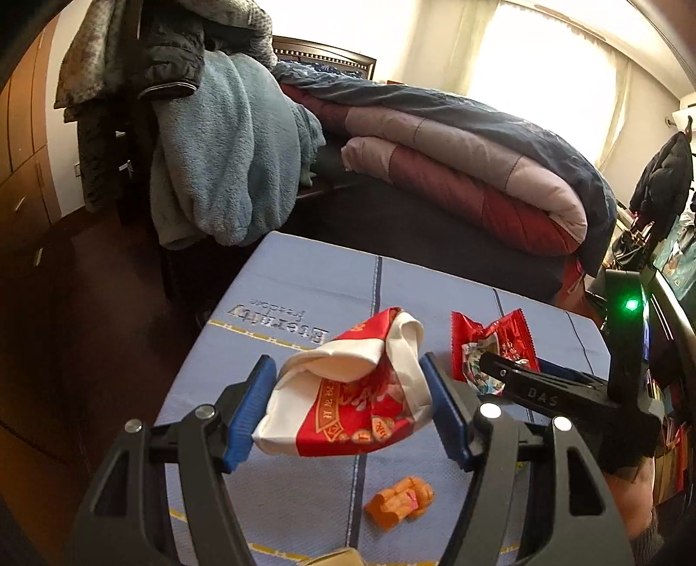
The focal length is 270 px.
Input: Quick one: depth of the surface at (196, 394)? Tell me briefly.
Output: Its depth is about 16.3 cm.
Input: How far are the surface at (536, 393) and the surface at (379, 295) from each other? Tell me briefly.
Output: Around 18.2 cm, point to point.
Input: Quick sanity check: the surface at (379, 295) more than 60 cm out from the camera?
Output: No.
